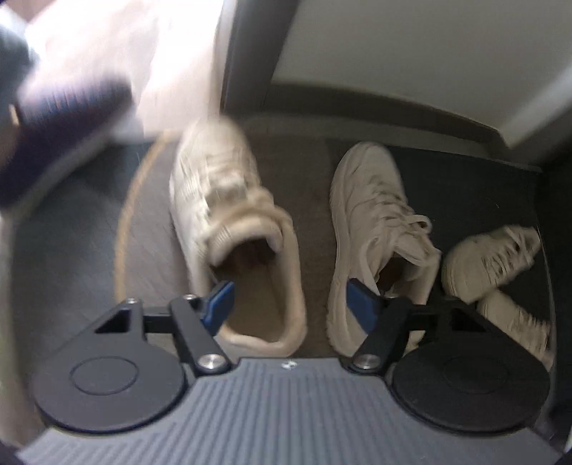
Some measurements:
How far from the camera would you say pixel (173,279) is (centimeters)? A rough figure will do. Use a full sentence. Pixel (173,279) has a depth from the camera of 27 centimeters.
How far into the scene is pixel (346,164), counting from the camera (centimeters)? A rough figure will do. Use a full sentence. Looking through the camera, pixel (346,164) is about 32 centimeters away.
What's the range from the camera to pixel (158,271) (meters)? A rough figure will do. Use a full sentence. The camera is separated from pixel (158,271) by 0.27 meters.
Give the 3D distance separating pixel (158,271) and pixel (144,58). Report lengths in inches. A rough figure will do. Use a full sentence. The estimated distance from pixel (144,58) to pixel (158,271) is 15 inches.
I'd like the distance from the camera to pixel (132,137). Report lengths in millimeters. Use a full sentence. Looking through the camera, pixel (132,137) is about 299 millimeters away.
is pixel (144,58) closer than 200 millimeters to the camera No
